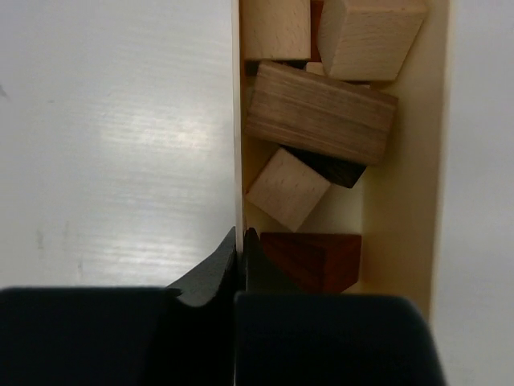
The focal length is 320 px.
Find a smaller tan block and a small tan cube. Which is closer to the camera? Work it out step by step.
Smaller tan block: at (287, 189), depth ~ 15.3 cm
Small tan cube: at (366, 36), depth ~ 13.0 cm
Compare the depths: 13.0 < 15.3
Closer: small tan cube
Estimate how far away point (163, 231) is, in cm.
18.5
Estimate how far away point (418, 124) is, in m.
0.13
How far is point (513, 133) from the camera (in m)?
0.18
